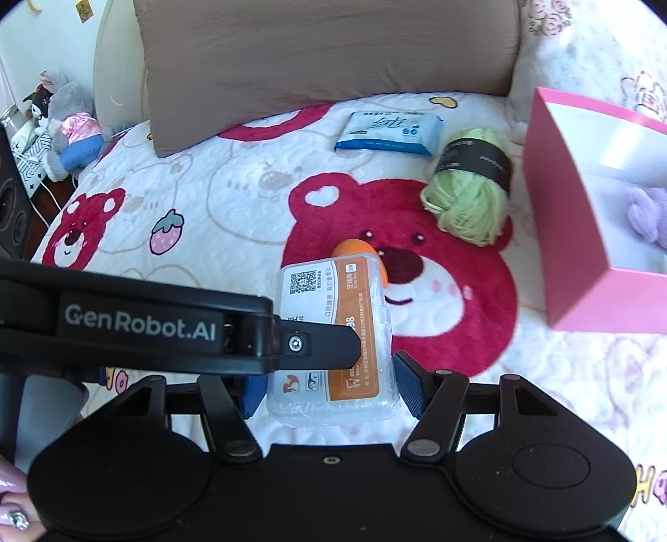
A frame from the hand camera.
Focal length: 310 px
Give a pixel on the brown pillow, and its distance along the optical axis in mm. [325, 54], 331 millimeters
Which of pixel [236, 35] and pixel [350, 279] is at the greater distance from the camera? pixel [236, 35]
